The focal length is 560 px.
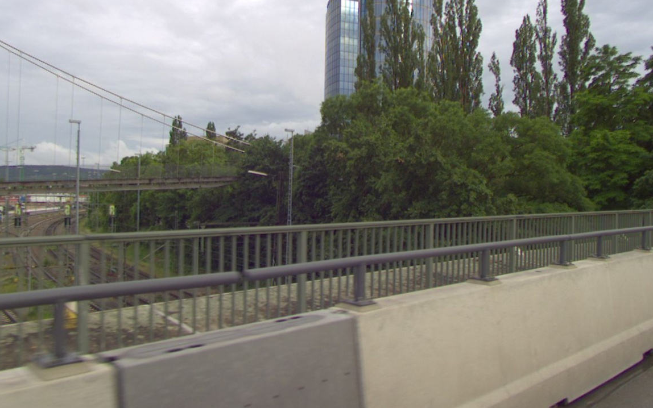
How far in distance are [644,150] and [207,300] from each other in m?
36.7

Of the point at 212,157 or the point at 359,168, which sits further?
the point at 212,157

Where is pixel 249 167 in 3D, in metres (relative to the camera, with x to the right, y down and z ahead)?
(-7.05, -3.15, 50.91)

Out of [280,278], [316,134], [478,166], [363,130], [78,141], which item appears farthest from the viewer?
[280,278]

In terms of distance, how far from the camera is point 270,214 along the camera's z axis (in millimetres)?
48704

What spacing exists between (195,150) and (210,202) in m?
12.4

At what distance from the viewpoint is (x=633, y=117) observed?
50.8 metres

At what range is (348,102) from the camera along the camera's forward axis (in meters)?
42.8

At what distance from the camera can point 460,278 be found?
757cm

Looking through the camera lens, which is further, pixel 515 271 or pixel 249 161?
pixel 249 161

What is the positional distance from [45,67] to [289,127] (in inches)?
878

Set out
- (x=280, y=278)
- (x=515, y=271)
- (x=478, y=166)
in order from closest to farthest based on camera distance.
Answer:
(x=515, y=271), (x=478, y=166), (x=280, y=278)

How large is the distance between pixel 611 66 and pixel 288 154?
26.8 m

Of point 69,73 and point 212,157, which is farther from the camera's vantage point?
point 212,157

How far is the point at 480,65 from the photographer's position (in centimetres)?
7152

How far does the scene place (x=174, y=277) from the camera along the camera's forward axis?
59717 millimetres

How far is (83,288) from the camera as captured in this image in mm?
51882

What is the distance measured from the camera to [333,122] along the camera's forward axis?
153 feet

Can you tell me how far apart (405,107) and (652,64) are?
25.2 m

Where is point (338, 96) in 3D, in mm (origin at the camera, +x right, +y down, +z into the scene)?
(839, -8286, 45195)

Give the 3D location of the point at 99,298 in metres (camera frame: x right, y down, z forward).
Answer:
(-19.86, 7.99, 47.84)

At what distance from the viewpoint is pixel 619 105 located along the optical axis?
47058 mm

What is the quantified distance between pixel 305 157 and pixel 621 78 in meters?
25.2
